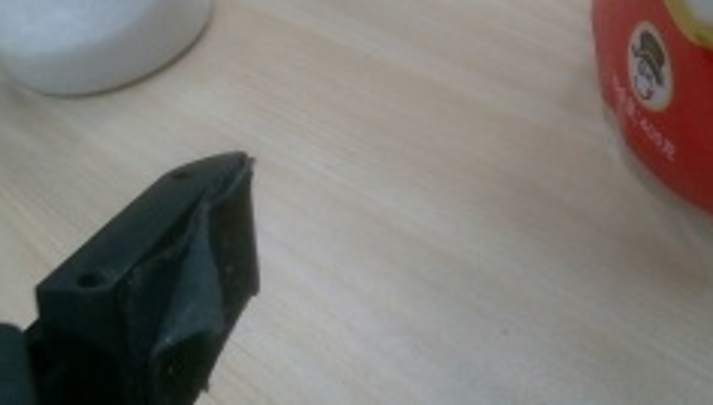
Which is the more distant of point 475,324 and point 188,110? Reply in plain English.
Between point 475,324 and point 188,110, the greater distance from the camera belongs to point 188,110.

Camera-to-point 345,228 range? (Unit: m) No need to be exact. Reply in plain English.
Point 345,228 is at a depth of 0.19 m.

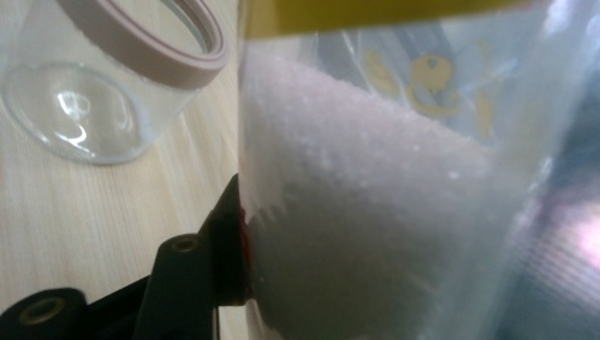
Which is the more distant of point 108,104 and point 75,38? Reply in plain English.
Between point 108,104 and point 75,38, the greater distance from the camera belongs to point 108,104.

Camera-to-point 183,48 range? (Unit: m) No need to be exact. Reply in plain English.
Point 183,48 is at a depth of 0.13 m.

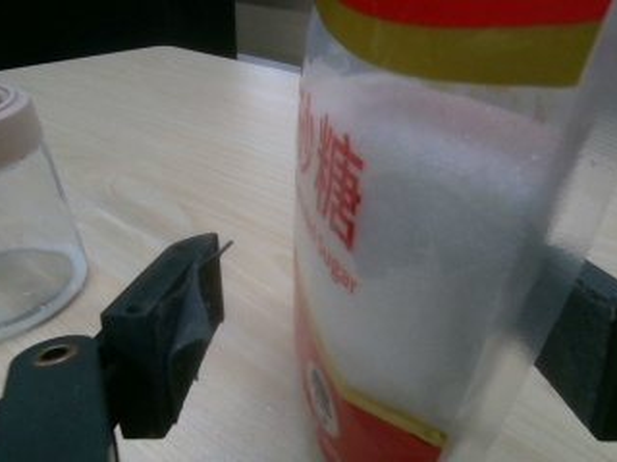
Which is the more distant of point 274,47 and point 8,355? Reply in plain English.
Between point 274,47 and point 8,355, the greater distance from the camera belongs to point 274,47.

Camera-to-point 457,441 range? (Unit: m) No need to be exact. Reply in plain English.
Point 457,441 is at a depth of 0.09 m.

